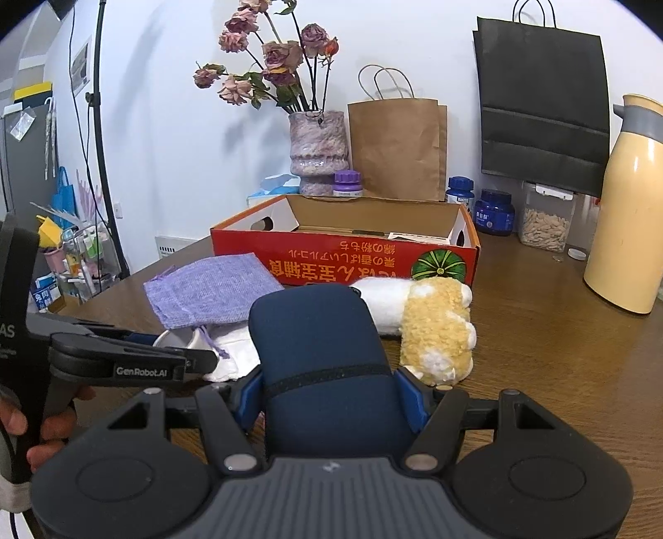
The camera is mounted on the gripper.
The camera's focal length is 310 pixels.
<question>How far off is the point at (242,164) from whoever took this picture? Give it in cm. Return JSON.</question>
<answer>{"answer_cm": 85.6}</answer>
<question>Along the viewing direction, how far away is the point at (260,390)? Give it in cm. Return JSON.</question>
<answer>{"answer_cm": 12.0}</answer>
<question>From the camera, how far is the point at (76,241)? Give it in cm. Return JSON.</question>
<answer>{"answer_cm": 124.4}</answer>
<question>how far between the point at (260,390) and the point at (562,315)
Give it in cm. Return JSON.</question>
<answer>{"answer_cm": 35.7}</answer>
<question>I'd like to know the distance between the point at (242,164) and the point at (347,276). Give it in cm. Return JSON.</question>
<answer>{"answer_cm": 70.3}</answer>
<question>Of the point at (347,276) and the point at (73,327), is the latter farther from the camera? Return JSON.</question>
<answer>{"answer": false}</answer>
<question>What depth would a depth sensor at the camera report for the point at (525,292)? Give it in cm. Return JSON.</question>
<answer>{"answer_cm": 35.0}</answer>
<question>the depth at the point at (562,315)? Give it in cm. Return JSON.</question>
<answer>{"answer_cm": 29.8}</answer>
